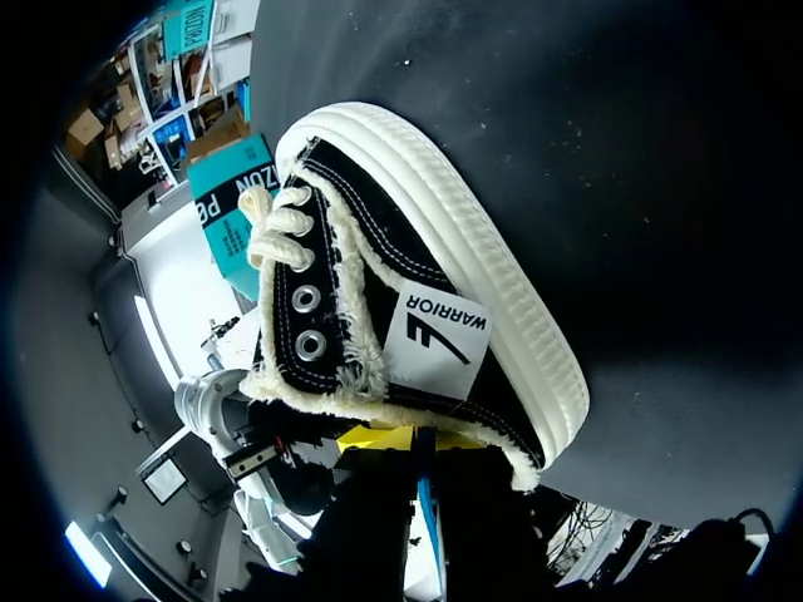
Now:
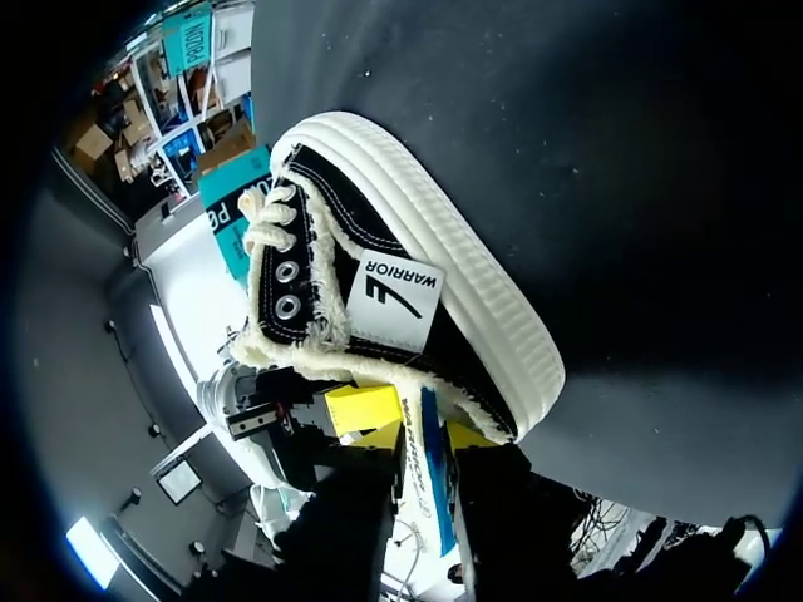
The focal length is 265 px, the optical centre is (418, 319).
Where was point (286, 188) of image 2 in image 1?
[300, 190]
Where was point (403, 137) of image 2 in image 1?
[443, 142]
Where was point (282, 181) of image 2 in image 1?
[295, 180]
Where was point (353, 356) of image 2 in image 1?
[392, 407]
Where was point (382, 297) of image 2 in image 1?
[425, 340]
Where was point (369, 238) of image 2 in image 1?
[407, 264]
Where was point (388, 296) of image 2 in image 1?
[432, 339]
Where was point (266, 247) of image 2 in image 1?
[278, 265]
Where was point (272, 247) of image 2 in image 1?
[286, 265]
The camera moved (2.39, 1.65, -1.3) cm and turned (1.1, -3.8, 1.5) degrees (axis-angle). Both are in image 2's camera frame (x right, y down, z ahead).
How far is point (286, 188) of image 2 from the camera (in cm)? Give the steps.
Same point in image 1: (300, 190)
Lens distortion: too large to triangulate
Estimated depth ≈ 12.2 cm
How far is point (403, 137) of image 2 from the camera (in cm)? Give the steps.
Same point in image 1: (443, 142)
Lens distortion: too large to triangulate
Estimated depth ≈ 11.3 cm
